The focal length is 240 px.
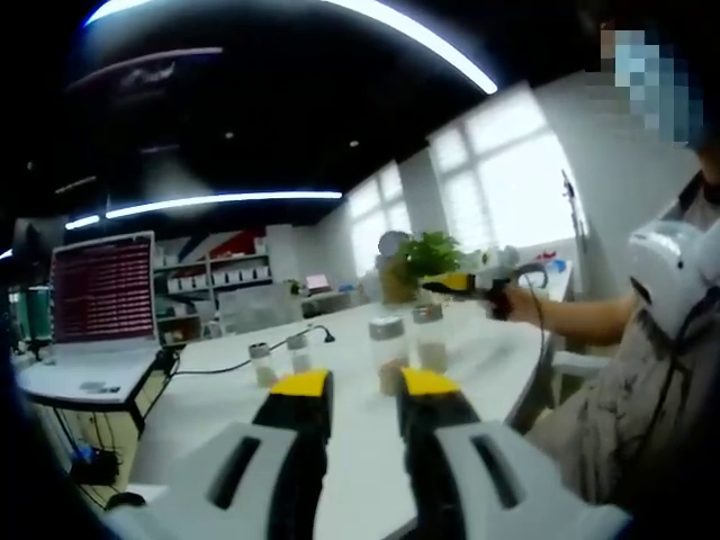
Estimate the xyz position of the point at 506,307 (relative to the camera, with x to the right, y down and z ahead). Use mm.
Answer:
(259, 75, 374)

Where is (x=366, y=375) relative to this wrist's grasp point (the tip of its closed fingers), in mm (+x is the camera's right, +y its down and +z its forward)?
(3, 162, 305)

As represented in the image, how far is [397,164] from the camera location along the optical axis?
3486 millimetres

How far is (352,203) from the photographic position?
4623 mm

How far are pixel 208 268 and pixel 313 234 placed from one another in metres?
2.682

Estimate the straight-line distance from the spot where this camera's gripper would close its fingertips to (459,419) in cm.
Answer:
6.9

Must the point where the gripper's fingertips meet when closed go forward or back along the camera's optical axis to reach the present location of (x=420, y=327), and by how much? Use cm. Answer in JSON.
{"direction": "forward", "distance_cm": 25.6}

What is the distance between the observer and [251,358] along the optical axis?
0.416 meters

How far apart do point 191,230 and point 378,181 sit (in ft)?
13.837

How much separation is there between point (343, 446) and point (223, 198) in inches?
151.61

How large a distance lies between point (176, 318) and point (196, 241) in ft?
5.827

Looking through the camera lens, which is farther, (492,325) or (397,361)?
(492,325)

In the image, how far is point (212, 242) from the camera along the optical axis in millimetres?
4445

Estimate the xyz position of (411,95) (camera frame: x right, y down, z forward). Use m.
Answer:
(0.545, -2.080, 2.259)

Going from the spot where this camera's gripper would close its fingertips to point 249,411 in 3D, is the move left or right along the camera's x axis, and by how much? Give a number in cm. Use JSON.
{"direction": "left", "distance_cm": 19.6}

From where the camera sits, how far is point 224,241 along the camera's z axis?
15.118ft

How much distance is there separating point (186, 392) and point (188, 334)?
472.9cm

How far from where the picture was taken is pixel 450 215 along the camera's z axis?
2.856 m

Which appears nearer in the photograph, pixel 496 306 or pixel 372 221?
pixel 496 306

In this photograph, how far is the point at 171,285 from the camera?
3.654m

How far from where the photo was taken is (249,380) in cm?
44.5

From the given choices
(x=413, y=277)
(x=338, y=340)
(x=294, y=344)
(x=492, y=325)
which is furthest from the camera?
(x=413, y=277)

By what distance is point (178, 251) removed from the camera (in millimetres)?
3963

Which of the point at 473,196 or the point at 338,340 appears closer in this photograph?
the point at 338,340

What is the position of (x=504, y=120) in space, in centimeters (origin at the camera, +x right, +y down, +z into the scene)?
(157.1, -165.8, 194.7)

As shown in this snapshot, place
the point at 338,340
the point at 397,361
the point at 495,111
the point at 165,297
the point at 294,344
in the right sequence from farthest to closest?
the point at 165,297 → the point at 495,111 → the point at 338,340 → the point at 294,344 → the point at 397,361

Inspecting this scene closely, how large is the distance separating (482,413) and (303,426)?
0.869 feet
